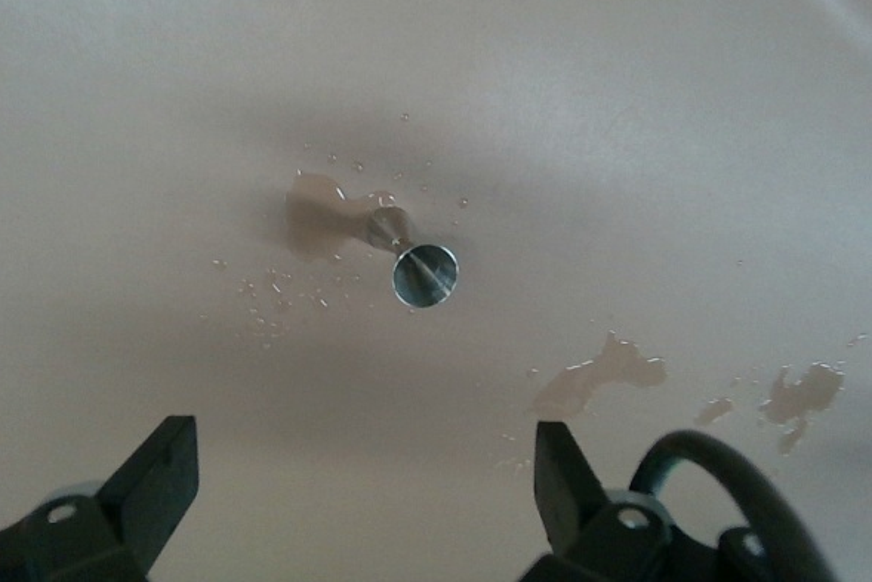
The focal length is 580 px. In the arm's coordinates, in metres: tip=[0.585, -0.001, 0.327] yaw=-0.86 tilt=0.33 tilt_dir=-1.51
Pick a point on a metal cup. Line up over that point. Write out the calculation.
Metal cup: pixel (424, 274)
Spot straight below the gripper: (281, 198)
Error right in the image ~ 0.088 m
Error up in the image ~ -0.036 m
Image right, in the arm's axes = (cos(yaw), sin(yaw)) = (cos(-0.86), sin(-0.86)) = (0.652, -0.758)
Image up, in the arm's axes = (-sin(yaw), cos(yaw)) = (0.758, 0.652)
Move = error right * image right + error up * image up = 0.088 * (0.652, -0.758) + (-0.036) * (0.758, 0.652) = (0.030, -0.090) m
Goal = tip + move = (0.585, -0.001) + (0.030, -0.090) = (0.615, -0.091) m
Distance to move = sqrt(0.030**2 + (-0.090)**2) = 0.095 m
Lined up before moving (within 0.02 m)? 0.095 >= 0.02, so no
